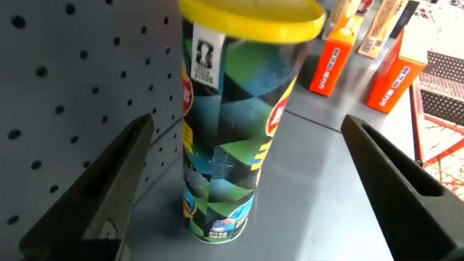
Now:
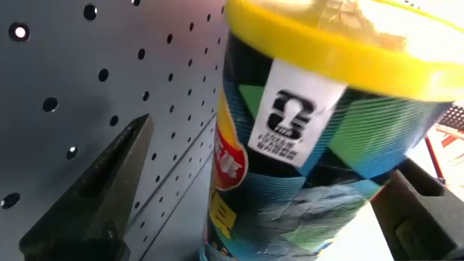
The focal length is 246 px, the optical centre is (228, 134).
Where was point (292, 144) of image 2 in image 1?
[209, 72]
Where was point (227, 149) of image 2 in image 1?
[184, 83]
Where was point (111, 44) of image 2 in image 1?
[123, 22]
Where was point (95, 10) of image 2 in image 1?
[113, 0]
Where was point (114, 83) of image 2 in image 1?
[124, 49]
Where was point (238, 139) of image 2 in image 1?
[187, 74]
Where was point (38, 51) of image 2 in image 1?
[80, 23]
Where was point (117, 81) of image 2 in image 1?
[127, 48]
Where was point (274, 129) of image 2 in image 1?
[199, 63]
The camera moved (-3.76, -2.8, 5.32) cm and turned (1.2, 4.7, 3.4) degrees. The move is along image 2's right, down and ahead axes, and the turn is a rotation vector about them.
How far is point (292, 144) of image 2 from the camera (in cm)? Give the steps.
In image 1: (209, 72)
Lens distortion: small
With the camera's turn undone = (209, 72) rotated by (-1.2, -4.7, -3.4) degrees = (185, 79)
Shift in x = 185 − 292 = -107 px
Pixels from centre = 185 − 228 = -43 px
Depth = (focal length × move right − pixels from centre × move ahead) / shift = (246 × (-3.76) − (-43) × 5.32) / (-107) = (-924.96 − (-228.76)) / (-107) = -696.2 / (-107) = 6.5 cm
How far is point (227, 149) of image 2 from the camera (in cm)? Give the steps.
In image 1: (184, 83)
Lens distortion: small
With the camera's turn undone = (184, 83) rotated by (-1.2, -4.7, -3.4) degrees = (160, 91)
Shift in x = 160 − 227 = -67 px
Pixels from centre = 160 − 228 = -68 px
Depth = (focal length × move right − pixels from centre × move ahead) / shift = (246 × (-3.76) − (-68) × 5.32) / (-67) = (-924.96 − (-361.76)) / (-67) = -563.2 / (-67) = 8.4 cm
